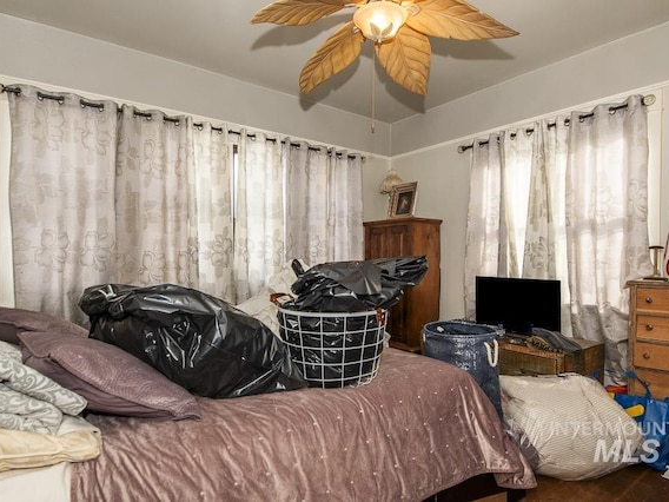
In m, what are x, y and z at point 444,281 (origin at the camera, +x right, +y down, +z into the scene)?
(1.15, 0.31, 4.27)

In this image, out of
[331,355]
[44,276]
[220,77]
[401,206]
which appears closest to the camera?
[331,355]

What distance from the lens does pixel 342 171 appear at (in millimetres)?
4371

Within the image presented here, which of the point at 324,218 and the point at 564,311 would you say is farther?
the point at 324,218

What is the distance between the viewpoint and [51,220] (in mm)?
2885

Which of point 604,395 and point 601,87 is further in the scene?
point 601,87

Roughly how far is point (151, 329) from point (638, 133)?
330 cm

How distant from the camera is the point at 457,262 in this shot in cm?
414

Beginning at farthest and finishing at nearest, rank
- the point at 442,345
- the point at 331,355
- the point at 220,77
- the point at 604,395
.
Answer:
1. the point at 220,77
2. the point at 604,395
3. the point at 442,345
4. the point at 331,355

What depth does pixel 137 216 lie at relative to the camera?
3.22 m

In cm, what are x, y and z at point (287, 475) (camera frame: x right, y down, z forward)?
(-13, 61, 112)

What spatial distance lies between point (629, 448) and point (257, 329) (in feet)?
7.09

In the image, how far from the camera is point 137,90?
130 inches

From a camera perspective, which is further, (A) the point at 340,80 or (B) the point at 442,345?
(A) the point at 340,80

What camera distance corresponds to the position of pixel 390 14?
1.74 metres

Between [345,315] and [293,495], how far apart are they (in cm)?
51

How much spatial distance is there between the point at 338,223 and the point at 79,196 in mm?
2323

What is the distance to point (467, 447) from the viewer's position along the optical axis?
151 cm

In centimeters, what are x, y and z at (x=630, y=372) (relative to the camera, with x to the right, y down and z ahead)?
(183, 75, 253)

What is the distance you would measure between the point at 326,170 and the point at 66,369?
137 inches

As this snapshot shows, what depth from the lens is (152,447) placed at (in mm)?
1031

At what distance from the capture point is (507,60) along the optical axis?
3.38 meters

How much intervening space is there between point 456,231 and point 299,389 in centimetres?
319
